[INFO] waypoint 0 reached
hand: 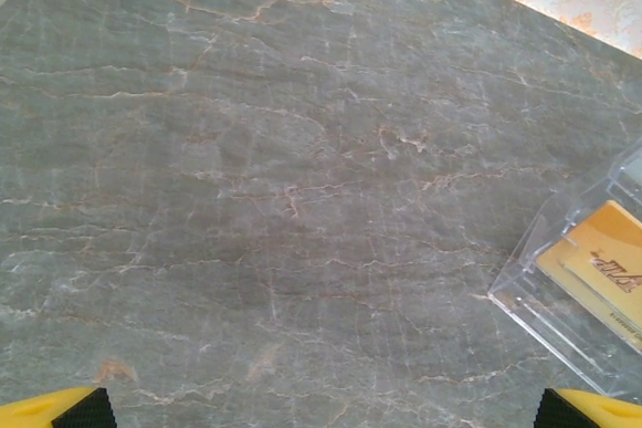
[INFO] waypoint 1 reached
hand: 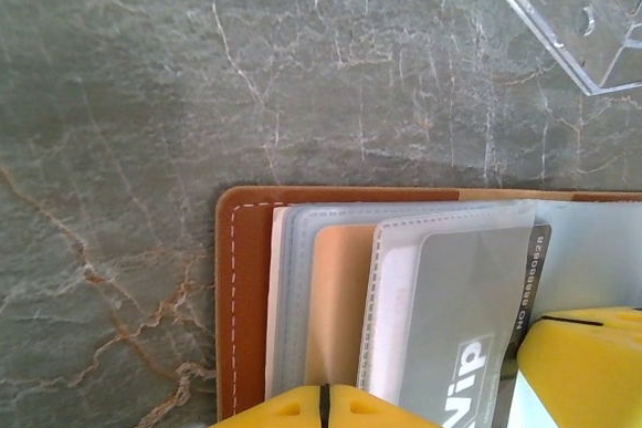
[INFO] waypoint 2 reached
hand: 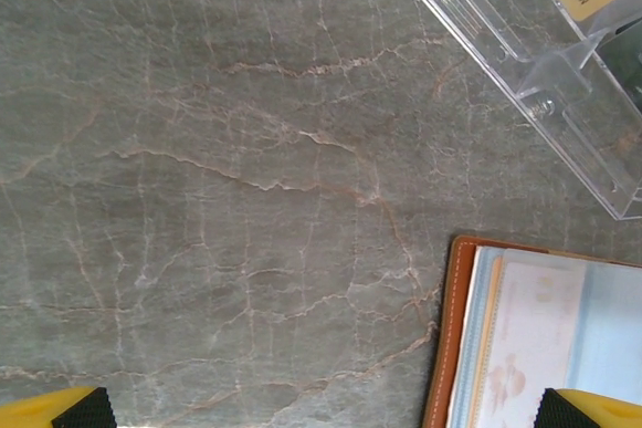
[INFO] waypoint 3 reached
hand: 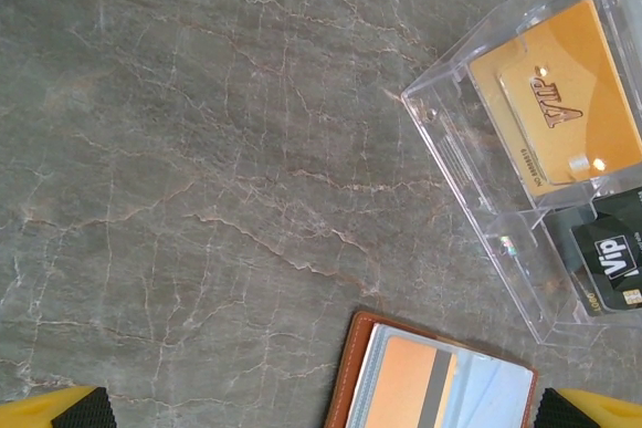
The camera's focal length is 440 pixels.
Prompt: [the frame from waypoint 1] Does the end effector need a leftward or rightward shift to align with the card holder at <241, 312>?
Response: left

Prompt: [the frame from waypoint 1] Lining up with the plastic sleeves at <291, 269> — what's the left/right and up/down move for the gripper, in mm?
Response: 7 millimetres to the left, 30 millimetres up

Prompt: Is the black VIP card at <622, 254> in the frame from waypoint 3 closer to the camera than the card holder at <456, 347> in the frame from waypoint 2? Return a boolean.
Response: false

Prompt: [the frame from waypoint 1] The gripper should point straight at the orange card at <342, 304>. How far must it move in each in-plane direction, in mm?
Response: 4 millimetres to the right, 22 millimetres up

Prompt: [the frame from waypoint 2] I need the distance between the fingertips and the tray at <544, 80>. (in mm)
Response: 192 millimetres

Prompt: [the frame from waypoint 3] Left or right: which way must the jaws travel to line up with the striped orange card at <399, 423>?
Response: right

